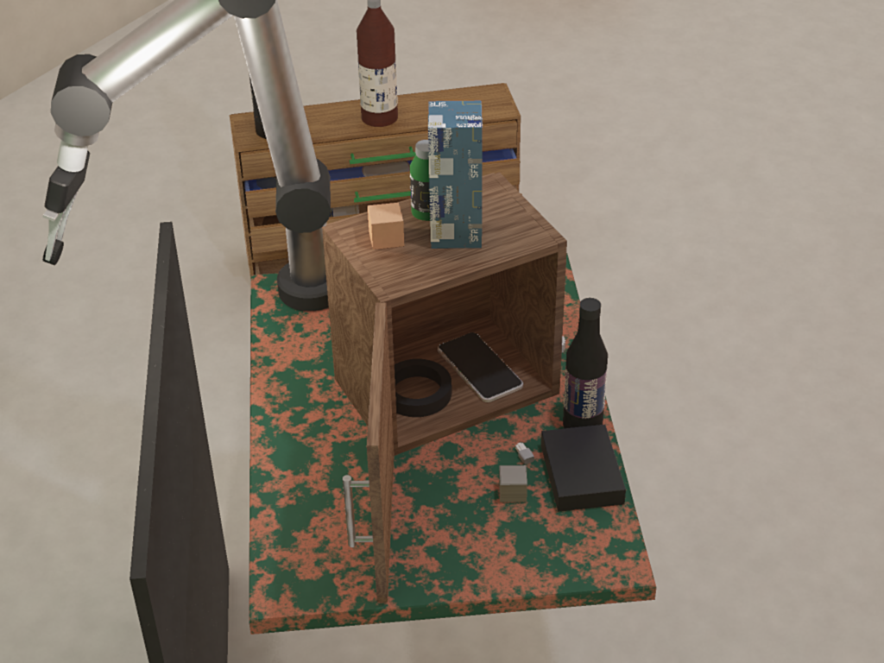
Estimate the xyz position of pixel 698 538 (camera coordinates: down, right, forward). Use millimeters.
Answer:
(426, 529, 3040)

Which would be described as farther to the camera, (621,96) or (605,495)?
(621,96)

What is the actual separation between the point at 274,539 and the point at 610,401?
57.28 inches

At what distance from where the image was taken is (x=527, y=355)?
7.533ft

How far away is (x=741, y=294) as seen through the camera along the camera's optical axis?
3.65m

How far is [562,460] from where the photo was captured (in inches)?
83.15

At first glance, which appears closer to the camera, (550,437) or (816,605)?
(550,437)

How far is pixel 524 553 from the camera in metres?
2.02

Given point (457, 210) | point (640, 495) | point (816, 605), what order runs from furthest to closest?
point (640, 495)
point (816, 605)
point (457, 210)

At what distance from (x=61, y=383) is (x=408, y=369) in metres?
1.44

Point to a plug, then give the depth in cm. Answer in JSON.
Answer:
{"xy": [524, 453], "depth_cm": 215.0}

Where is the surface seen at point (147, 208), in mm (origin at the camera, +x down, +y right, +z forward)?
(-331, -792, 3967)

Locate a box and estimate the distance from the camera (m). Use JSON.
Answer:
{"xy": [455, 173], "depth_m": 1.986}

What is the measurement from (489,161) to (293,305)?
134.5cm

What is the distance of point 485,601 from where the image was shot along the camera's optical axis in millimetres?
1960

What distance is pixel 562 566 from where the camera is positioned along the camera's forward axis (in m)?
2.00

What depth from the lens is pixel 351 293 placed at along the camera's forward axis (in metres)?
2.08

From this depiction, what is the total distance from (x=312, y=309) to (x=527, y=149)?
185.8 centimetres

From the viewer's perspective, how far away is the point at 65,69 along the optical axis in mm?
2176
